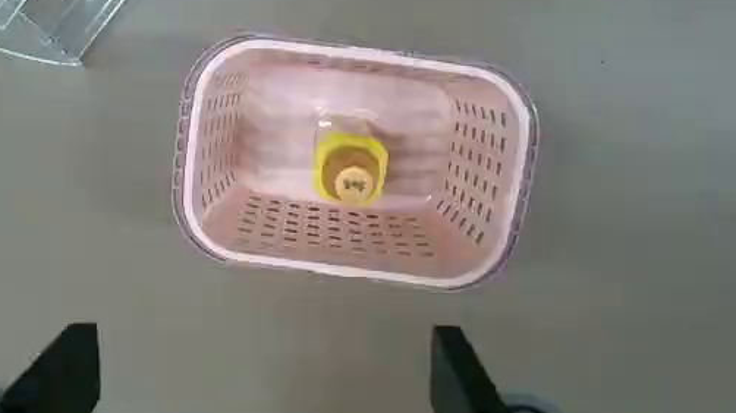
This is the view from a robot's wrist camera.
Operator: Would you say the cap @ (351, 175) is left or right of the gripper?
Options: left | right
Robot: right
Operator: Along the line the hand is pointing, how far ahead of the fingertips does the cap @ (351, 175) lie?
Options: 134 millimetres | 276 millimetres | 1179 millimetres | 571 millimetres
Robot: 276 millimetres
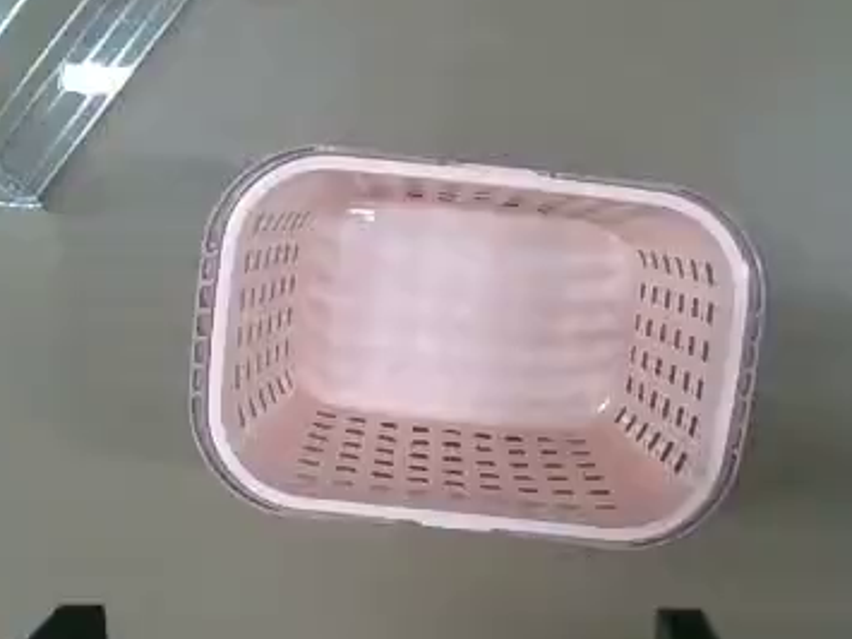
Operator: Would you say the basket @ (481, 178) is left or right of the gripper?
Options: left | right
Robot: right
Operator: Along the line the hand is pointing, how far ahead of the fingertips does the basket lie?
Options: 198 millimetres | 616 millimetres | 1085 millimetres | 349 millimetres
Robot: 349 millimetres
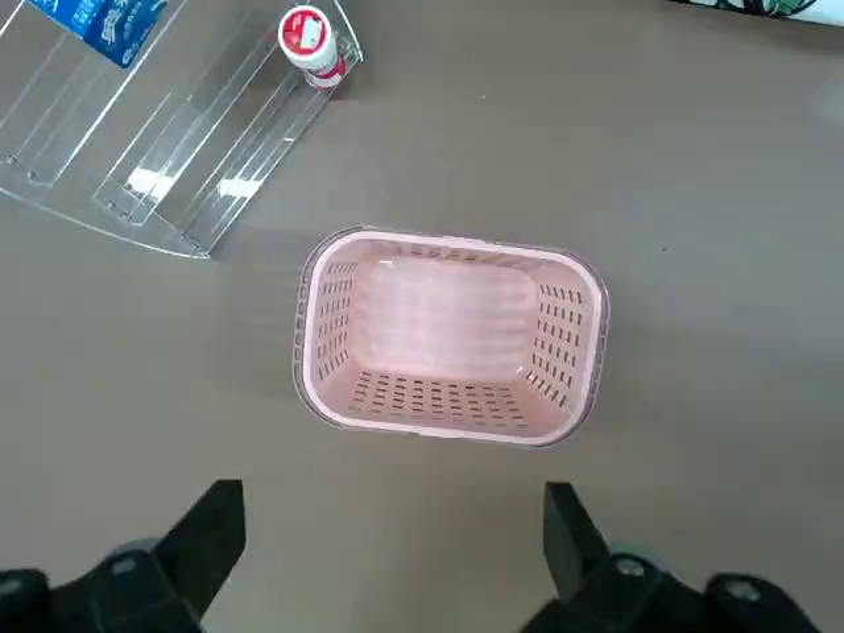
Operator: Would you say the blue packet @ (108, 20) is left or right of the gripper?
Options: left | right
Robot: left
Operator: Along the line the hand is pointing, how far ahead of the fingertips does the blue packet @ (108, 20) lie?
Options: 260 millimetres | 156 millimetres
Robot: 260 millimetres
